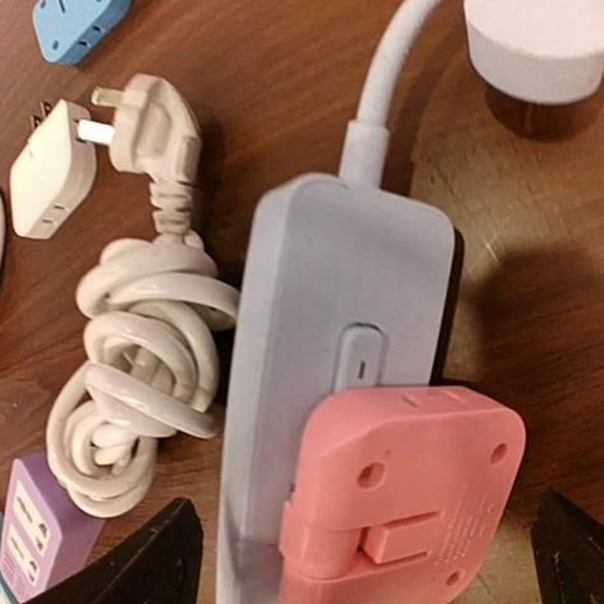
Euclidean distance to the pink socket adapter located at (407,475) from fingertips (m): 0.029
